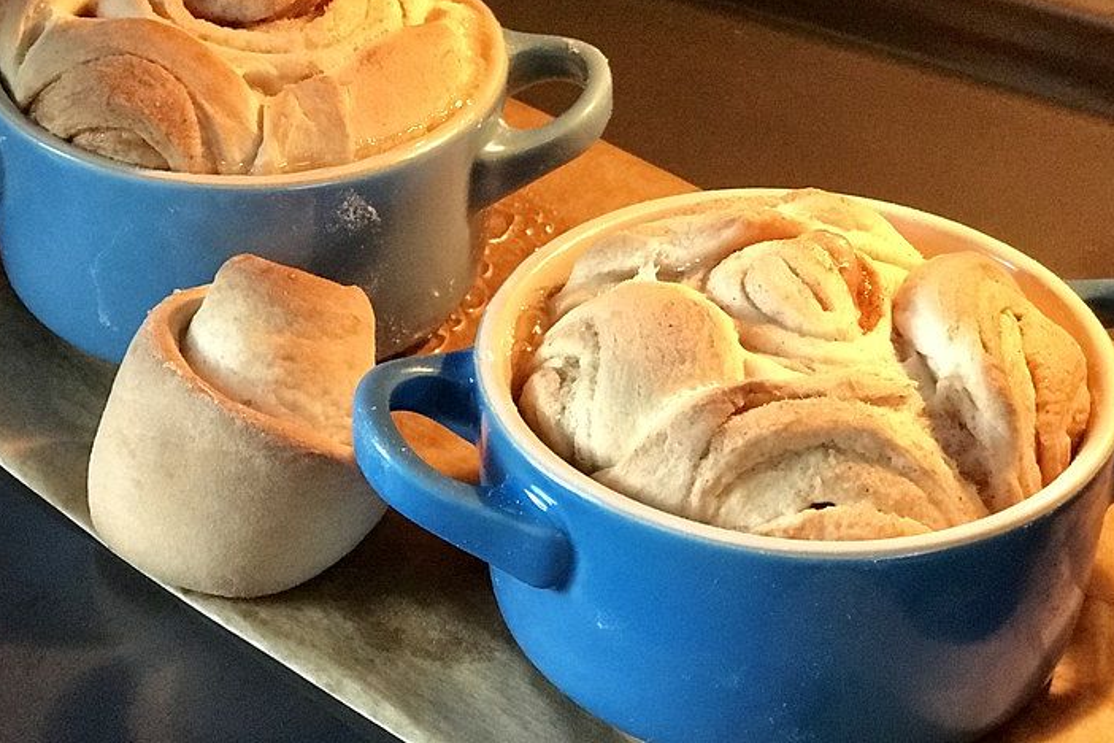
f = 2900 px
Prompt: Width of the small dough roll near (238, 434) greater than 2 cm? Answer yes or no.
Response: yes

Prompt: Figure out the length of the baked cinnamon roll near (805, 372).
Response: about 8.8 cm

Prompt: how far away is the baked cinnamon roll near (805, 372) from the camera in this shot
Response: about 46.5 cm

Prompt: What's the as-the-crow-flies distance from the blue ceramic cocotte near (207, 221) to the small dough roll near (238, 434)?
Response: about 5.3 cm

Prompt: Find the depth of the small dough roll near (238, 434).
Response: about 49.5 cm

